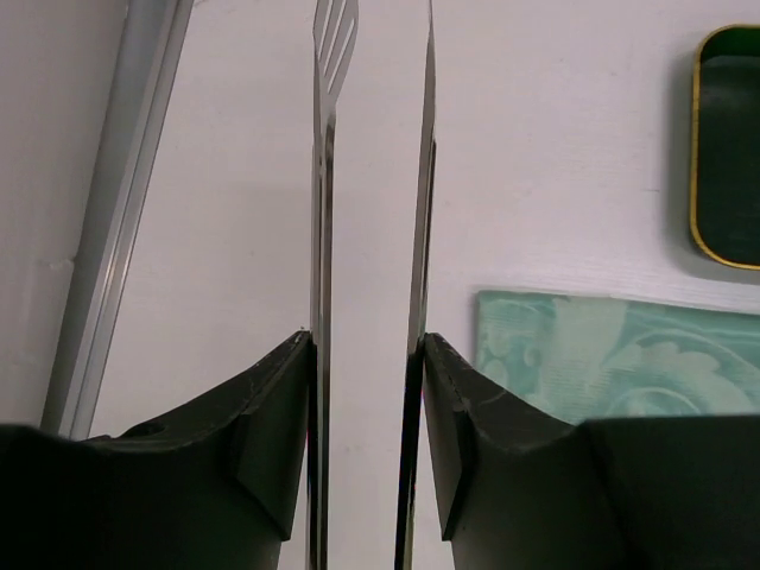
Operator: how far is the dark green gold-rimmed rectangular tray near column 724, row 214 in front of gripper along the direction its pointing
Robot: Roughly 166 millimeters.
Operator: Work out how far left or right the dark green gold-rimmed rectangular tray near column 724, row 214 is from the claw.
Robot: Right: 249 millimeters.
